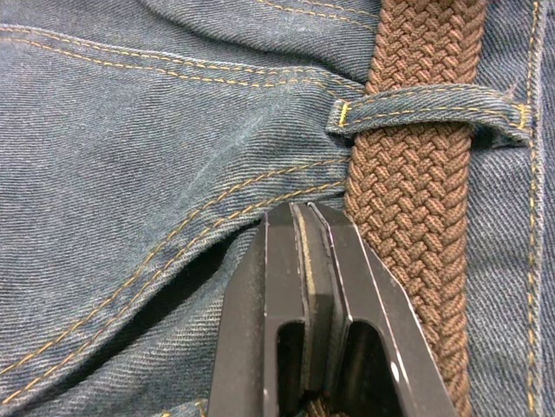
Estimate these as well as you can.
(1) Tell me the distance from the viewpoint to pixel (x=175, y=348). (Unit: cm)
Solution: Approximately 7.4 cm.
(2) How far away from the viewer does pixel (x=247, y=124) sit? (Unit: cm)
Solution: 10.2 cm or so.
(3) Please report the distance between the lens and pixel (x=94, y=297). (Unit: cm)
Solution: Somewhere near 8.7 cm.
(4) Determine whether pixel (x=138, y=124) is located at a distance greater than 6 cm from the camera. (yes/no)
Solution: Yes.
